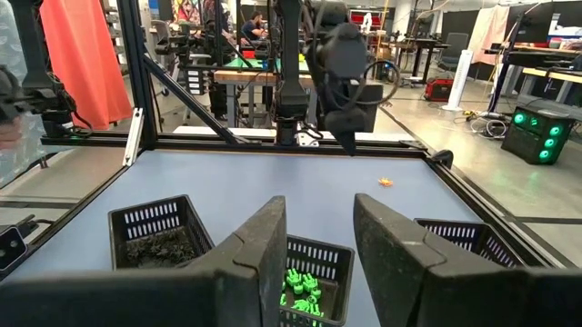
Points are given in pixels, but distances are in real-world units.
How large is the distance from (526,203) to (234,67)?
2441mm

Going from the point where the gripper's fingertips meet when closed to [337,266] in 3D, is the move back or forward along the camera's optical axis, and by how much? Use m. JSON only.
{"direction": "forward", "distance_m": 0.273}

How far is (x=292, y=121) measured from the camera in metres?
0.76

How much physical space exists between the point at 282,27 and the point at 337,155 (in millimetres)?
341

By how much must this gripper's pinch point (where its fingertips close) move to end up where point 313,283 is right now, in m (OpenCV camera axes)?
(0.019, 0.134, 0.261)

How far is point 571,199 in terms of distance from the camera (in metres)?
2.33

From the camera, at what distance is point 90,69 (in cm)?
265.3

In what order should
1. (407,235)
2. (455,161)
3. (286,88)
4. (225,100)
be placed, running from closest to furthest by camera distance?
(407,235)
(286,88)
(225,100)
(455,161)

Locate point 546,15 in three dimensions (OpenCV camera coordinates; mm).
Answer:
(2802, -1594, 3197)

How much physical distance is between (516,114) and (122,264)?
388.2 cm

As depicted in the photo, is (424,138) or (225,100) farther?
(424,138)

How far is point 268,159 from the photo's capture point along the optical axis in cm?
73.8

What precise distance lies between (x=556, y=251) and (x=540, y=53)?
2639mm

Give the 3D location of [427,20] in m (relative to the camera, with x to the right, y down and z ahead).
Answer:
(2.130, -2.190, 4.523)

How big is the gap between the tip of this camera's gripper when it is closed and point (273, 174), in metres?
0.56

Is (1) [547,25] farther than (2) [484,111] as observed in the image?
No

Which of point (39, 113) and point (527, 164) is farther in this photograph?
point (527, 164)

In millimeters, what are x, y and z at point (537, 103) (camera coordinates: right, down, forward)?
(2666, -635, 3144)

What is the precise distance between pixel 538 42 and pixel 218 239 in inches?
171.34

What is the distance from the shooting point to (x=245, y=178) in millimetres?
645

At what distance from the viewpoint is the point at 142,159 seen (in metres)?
0.71

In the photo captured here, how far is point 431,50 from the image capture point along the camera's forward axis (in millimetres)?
4683

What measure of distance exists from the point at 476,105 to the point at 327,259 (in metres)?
4.94

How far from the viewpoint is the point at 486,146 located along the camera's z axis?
3294mm

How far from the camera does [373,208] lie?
90 mm

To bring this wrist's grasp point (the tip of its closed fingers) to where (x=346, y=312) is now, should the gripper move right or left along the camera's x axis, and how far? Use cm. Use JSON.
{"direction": "right", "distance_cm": 4.4}

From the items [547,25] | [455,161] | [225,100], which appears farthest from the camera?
[547,25]
